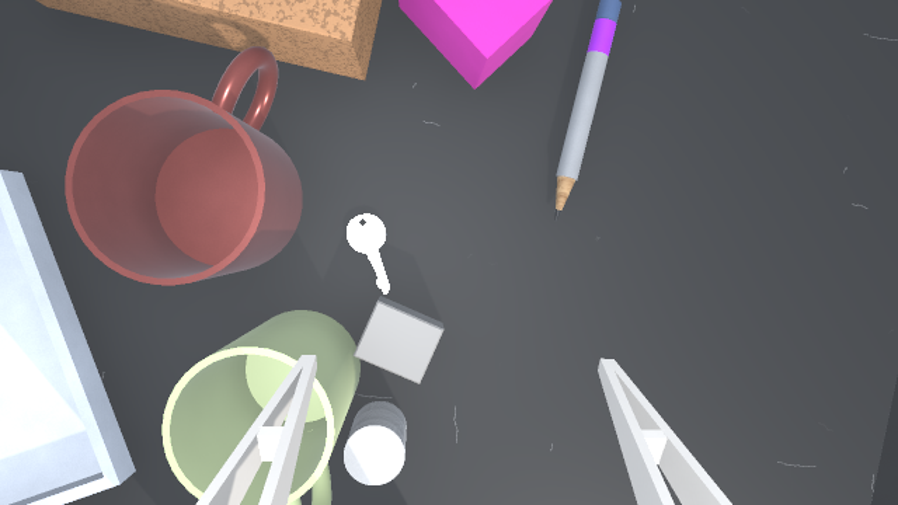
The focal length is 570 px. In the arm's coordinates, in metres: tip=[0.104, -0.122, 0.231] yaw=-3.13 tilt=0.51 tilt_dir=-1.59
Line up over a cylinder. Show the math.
Cylinder: at (376, 443)
Spot straight below the gripper: (438, 294)
Error right in the picture ≈ -0.032 m
Error up in the picture ≈ -0.074 m
Picture right, in the arm's axes = (cos(yaw), sin(yaw)) = (cos(-3.13), sin(-3.13)) = (-1.000, -0.012)
Picture up, in the arm's axes = (-sin(yaw), cos(yaw)) = (0.012, -1.000)
Move = error right * picture right + error up * picture up = -0.032 * (-1.000, -0.012) + (-0.074) * (0.012, -1.000) = (0.031, 0.074) m
Target = tip + move = (0.104, -0.122) + (0.031, 0.074) = (0.135, -0.048) m
Length of the move = sqrt(0.031^2 + 0.074^2) = 0.080 m
Lined up to begin with (within 0.02 m)? 0.080 >= 0.02, so no
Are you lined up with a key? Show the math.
Key: at (369, 243)
Spot straight below the gripper: (438, 294)
Error right in the picture ≈ -0.041 m
Error up in the picture ≈ 0.029 m
Picture right, in the arm's axes = (cos(yaw), sin(yaw)) = (cos(-3.13), sin(-3.13)) = (-1.000, -0.012)
Picture up, in the arm's axes = (-sin(yaw), cos(yaw)) = (0.012, -1.000)
Move = error right * picture right + error up * picture up = -0.041 * (-1.000, -0.012) + 0.029 * (0.012, -1.000) = (0.041, -0.029) m
Target = tip + move = (0.104, -0.122) + (0.041, -0.029) = (0.145, -0.151) m
Length of the move = sqrt(0.041^2 + (-0.029)^2) = 0.050 m
Lined up (within 0.02 m)? 0.050 >= 0.02, so no
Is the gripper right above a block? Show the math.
Block: at (399, 340)
Spot straight below the gripper: (438, 294)
Error right in the picture ≈ -0.022 m
Error up in the picture ≈ -0.023 m
Picture right, in the arm's axes = (cos(yaw), sin(yaw)) = (cos(-3.13), sin(-3.13)) = (-1.000, -0.012)
Picture up, in the arm's axes = (-sin(yaw), cos(yaw)) = (0.012, -1.000)
Move = error right * picture right + error up * picture up = -0.022 * (-1.000, -0.012) + (-0.023) * (0.012, -1.000) = (0.022, 0.023) m
Target = tip + move = (0.104, -0.122) + (0.022, 0.023) = (0.126, -0.099) m
Length of the move = sqrt(0.022^2 + 0.023^2) = 0.032 m
Lined up (within 0.02 m)? 0.032 >= 0.02, so no
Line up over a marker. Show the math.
Marker: at (585, 100)
Spot straight below the gripper: (438, 294)
Error right in the picture ≈ 0.081 m
Error up in the picture ≈ 0.113 m
Picture right, in the arm's axes = (cos(yaw), sin(yaw)) = (cos(-3.13), sin(-3.13)) = (-1.000, -0.012)
Picture up, in the arm's axes = (-sin(yaw), cos(yaw)) = (0.012, -1.000)
Move = error right * picture right + error up * picture up = 0.081 * (-1.000, -0.012) + 0.113 * (0.012, -1.000) = (-0.080, -0.114) m
Target = tip + move = (0.104, -0.122) + (-0.080, -0.114) = (0.024, -0.236) m
Length of the move = sqrt((-0.080)^2 + (-0.114)^2) = 0.139 m
Lined up to begin with (within 0.02 m)? 0.139 >= 0.02, so no
